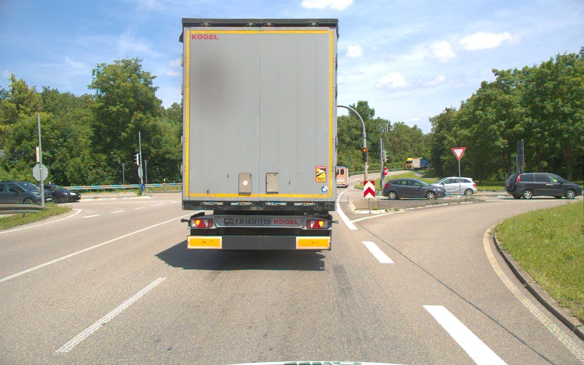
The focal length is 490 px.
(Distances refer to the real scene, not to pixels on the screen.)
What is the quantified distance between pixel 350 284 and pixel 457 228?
9000 mm

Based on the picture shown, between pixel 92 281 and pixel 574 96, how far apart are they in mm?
51574

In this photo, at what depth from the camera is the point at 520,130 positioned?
5043 centimetres

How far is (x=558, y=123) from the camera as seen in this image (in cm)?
4839

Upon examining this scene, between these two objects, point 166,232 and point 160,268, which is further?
point 166,232

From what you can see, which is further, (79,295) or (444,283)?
(444,283)

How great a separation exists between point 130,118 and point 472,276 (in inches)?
2118

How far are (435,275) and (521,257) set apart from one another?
6.20 ft

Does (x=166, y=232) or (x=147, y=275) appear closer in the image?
(x=147, y=275)

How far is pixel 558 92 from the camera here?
50644 mm

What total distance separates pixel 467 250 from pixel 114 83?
52.4 metres

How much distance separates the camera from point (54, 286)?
23.0 ft

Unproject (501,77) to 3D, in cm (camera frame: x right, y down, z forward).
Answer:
(2265, -1082, 5437)

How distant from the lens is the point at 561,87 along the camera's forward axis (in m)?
49.3

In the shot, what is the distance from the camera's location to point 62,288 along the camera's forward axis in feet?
22.5

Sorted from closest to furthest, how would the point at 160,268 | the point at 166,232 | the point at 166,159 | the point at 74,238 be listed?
the point at 160,268 → the point at 74,238 → the point at 166,232 → the point at 166,159

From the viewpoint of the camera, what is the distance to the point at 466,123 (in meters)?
64.9

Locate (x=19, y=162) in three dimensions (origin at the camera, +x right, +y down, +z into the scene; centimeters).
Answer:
(-3414, -200, 6046)

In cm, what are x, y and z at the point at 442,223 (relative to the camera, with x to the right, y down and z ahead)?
(502, 143, 1694)

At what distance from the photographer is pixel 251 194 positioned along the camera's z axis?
26.1ft

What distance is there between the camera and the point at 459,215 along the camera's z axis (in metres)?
20.2

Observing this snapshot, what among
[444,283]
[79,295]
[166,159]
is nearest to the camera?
[79,295]

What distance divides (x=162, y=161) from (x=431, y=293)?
5739 centimetres
